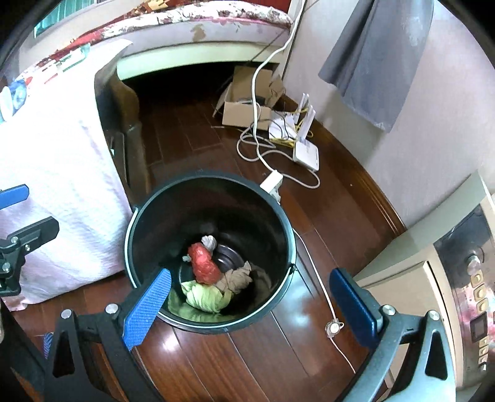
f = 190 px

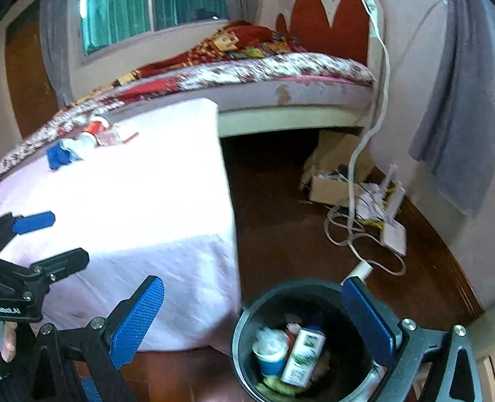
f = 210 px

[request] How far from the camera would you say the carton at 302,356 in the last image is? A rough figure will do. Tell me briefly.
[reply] 34 centimetres or so.
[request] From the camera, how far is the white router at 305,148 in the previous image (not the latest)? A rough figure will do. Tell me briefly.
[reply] Around 70 centimetres.
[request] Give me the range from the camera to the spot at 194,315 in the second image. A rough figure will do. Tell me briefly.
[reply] Looks like 32 centimetres.
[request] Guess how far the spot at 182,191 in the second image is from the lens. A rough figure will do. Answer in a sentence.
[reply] It's 23 centimetres away.
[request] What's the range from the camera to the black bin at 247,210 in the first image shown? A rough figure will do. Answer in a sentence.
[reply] The camera is 34 centimetres from the black bin at 247,210 in the first image shown.
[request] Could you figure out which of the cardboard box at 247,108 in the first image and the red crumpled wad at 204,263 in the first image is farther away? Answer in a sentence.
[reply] It would be the cardboard box.
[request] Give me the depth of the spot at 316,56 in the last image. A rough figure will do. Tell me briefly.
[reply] 69 centimetres, roughly.
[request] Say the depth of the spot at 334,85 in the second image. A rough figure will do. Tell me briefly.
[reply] 70 centimetres from the camera.
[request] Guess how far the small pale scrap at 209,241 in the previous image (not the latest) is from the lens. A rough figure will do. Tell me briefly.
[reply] Around 45 centimetres.
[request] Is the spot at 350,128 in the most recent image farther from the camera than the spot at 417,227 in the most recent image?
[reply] yes
